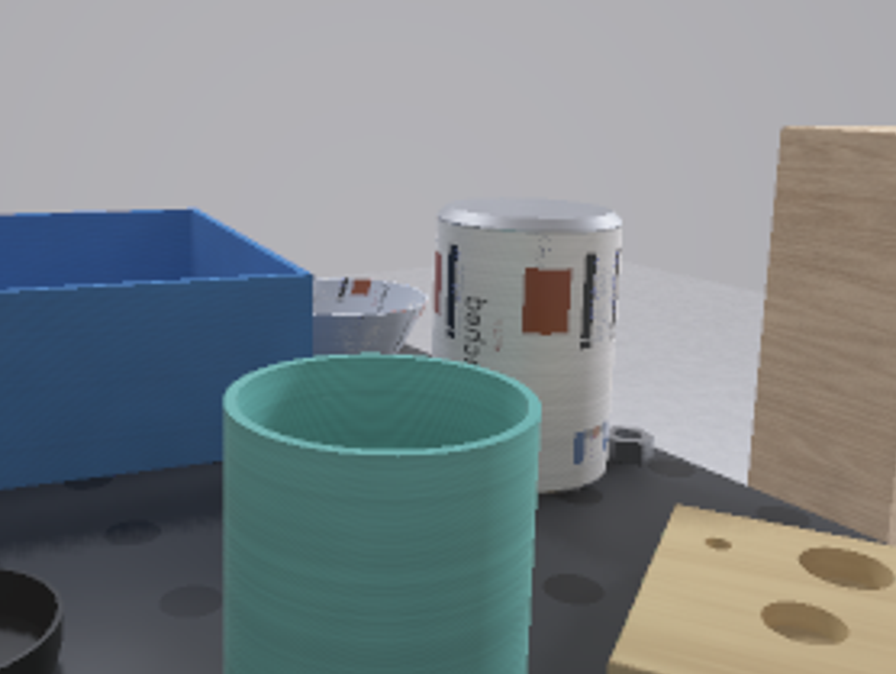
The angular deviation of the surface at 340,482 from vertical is 0 deg.
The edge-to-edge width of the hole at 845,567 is 1 inch.
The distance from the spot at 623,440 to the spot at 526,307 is 4 inches.
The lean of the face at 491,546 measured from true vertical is 0 deg.
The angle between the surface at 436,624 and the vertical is 0 deg.
